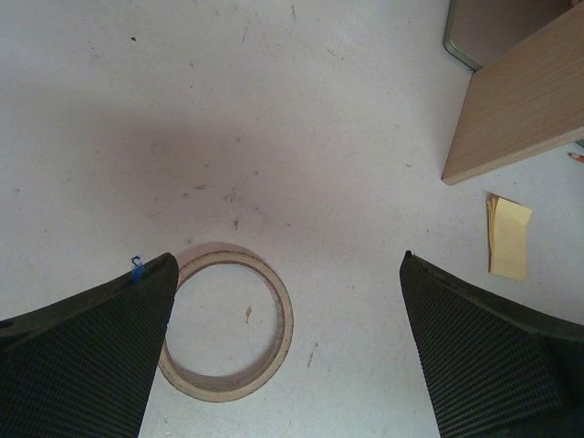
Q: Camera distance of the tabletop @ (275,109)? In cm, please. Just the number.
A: 28
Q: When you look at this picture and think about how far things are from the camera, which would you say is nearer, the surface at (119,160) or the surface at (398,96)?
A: surface at (119,160)
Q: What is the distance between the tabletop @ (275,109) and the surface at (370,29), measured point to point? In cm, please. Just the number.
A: 15
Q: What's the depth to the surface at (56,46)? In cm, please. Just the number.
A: 23
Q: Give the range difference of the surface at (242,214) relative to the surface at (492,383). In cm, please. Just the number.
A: 17
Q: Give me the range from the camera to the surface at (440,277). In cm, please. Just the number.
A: 12
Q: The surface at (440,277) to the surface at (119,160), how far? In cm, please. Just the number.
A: 20
